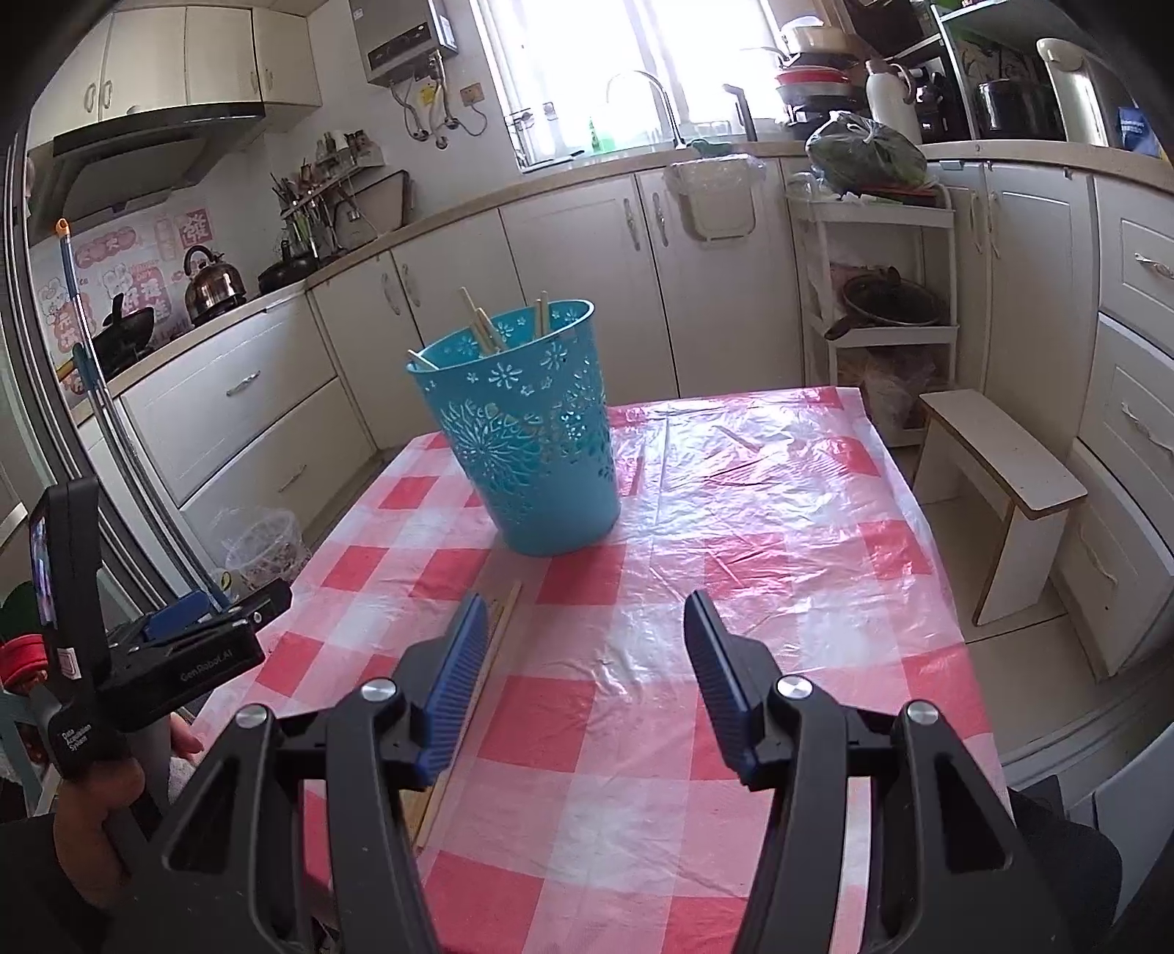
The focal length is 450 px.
Which side of the frame, left or right, is free of the white rack at column 825, row 216?
=> left
If the stool at column 972, row 442 were shoved to the left across the picture, would it head toward the middle or the edge?
=> the middle
